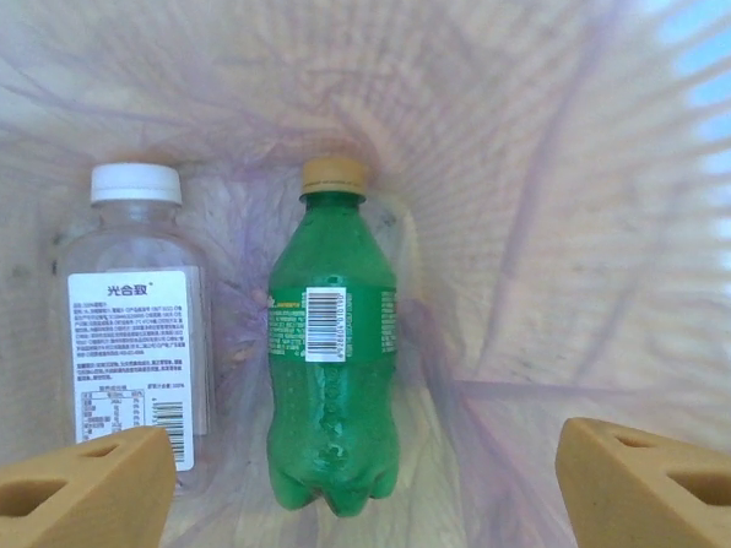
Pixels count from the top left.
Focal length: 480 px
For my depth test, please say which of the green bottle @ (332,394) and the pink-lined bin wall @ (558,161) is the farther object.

the green bottle

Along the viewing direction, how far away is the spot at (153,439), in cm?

8.6 cm

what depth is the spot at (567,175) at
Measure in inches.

4.4 in

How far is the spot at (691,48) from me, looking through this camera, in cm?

7.1 cm

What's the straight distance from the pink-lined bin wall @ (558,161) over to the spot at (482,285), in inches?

2.8 in

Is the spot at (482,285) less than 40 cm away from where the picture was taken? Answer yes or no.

yes

